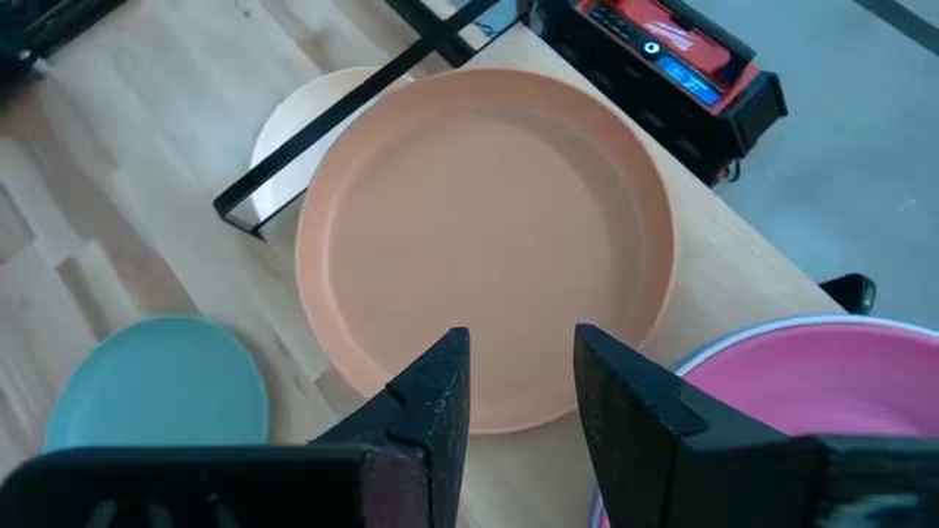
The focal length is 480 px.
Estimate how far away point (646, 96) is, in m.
1.01
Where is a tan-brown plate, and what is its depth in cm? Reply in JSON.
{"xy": [487, 225], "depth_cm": 25.7}
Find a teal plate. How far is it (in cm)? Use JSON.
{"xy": [165, 387], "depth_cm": 40.0}
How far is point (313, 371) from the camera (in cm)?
39.5
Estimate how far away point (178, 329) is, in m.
0.41
